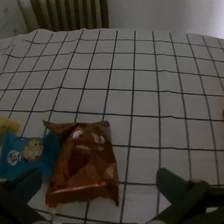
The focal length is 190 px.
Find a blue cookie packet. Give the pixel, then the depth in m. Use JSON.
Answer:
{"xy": [27, 155], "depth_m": 0.199}

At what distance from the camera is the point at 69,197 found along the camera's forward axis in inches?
6.41

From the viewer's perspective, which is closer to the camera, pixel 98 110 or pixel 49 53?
pixel 98 110

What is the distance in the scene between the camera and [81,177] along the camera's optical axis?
17.0 centimetres

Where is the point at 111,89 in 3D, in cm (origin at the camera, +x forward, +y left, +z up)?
(29.5, 0.1, 3.4)

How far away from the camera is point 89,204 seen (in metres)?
0.195

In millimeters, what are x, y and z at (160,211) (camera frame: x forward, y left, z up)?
(185, -54, -105)

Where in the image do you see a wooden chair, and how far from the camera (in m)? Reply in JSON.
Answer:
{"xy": [69, 2], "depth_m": 0.889}

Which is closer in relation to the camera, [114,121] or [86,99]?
[114,121]

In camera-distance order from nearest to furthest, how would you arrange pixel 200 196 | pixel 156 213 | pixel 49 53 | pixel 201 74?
pixel 200 196 → pixel 156 213 → pixel 201 74 → pixel 49 53

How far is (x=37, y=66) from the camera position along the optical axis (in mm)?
348

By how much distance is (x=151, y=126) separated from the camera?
25.1cm

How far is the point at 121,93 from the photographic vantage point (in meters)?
0.290

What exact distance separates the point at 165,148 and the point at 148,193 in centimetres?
6.0

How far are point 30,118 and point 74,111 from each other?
0.070 metres

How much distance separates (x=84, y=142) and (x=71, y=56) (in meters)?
0.221

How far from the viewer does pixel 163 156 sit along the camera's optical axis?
0.737ft

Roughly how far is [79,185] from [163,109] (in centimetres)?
15.9

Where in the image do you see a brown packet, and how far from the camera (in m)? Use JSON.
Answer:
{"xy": [85, 163], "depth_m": 0.178}

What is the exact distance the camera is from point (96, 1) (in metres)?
0.828
